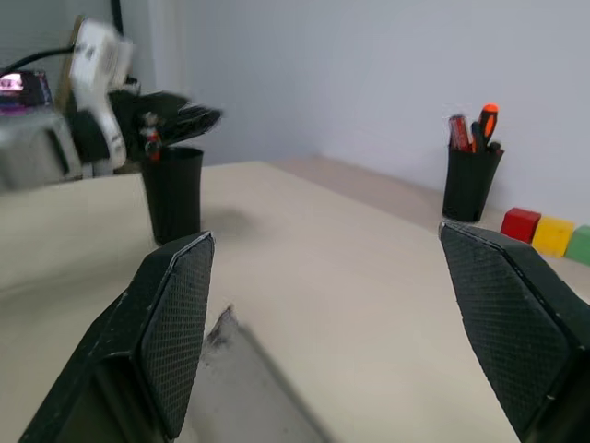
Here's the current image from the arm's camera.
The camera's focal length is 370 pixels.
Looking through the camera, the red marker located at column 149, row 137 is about 0.36 metres away.
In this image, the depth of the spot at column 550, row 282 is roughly 0.06 metres.
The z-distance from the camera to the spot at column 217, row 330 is 0.29 metres.
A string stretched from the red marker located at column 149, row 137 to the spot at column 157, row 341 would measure 0.34 metres.
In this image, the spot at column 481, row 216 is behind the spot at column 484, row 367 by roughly 0.53 metres.
